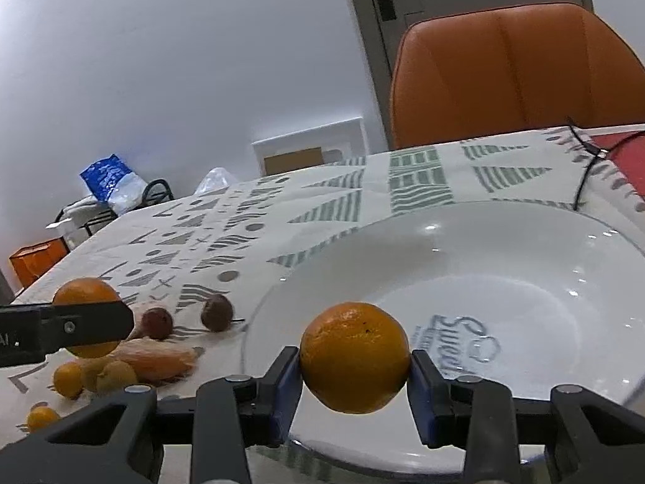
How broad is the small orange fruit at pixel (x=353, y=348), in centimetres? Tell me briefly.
About 3.1 centimetres.
